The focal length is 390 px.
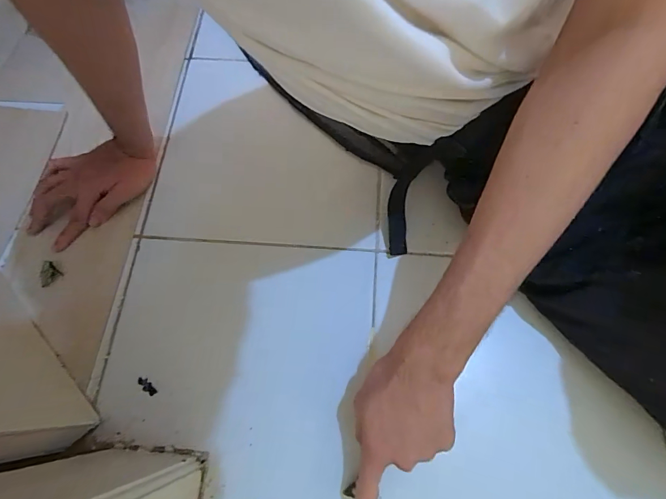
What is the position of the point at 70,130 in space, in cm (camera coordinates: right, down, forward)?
(-36.4, -16.5, 53.6)

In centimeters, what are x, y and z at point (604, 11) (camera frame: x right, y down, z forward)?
(15.0, -13.1, 21.3)

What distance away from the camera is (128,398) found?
0.416 meters

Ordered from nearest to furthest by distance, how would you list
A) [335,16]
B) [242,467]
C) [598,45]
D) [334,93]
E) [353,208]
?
[335,16]
[598,45]
[334,93]
[242,467]
[353,208]

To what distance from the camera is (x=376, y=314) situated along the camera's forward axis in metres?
0.443

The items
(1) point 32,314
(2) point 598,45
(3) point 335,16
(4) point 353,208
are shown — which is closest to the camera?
(3) point 335,16

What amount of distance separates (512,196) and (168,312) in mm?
384

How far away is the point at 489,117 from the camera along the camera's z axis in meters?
0.332

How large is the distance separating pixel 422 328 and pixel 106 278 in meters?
0.394

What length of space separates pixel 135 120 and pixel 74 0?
0.470 feet

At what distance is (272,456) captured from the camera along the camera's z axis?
39.0cm

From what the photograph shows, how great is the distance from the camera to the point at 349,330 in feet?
1.439

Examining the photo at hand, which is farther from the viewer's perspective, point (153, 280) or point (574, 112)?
point (153, 280)

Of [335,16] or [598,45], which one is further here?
[598,45]

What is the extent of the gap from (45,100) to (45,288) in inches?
13.12

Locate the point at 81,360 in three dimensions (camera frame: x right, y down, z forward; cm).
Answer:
(-28.0, 12.4, 43.1)

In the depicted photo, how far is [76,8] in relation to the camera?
305mm

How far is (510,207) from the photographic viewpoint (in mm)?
257

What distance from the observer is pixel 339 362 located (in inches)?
16.78

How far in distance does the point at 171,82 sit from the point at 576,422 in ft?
2.367

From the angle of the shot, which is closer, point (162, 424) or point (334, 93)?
point (334, 93)

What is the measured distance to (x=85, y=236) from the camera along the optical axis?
48.7 cm

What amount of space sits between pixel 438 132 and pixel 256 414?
339 millimetres
